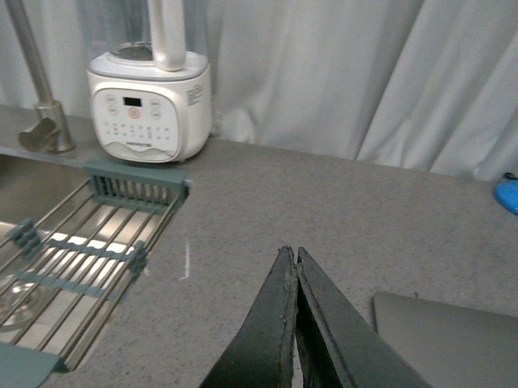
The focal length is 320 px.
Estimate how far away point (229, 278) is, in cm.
41.3
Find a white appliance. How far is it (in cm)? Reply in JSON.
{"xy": [149, 105], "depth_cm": 52.4}
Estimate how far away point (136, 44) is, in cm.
60.4
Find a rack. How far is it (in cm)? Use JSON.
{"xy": [73, 259], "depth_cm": 51.2}
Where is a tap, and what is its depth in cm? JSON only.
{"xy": [41, 97], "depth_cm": 57.3}
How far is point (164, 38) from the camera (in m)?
0.498
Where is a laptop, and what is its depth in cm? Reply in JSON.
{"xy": [452, 339], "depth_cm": 36.0}
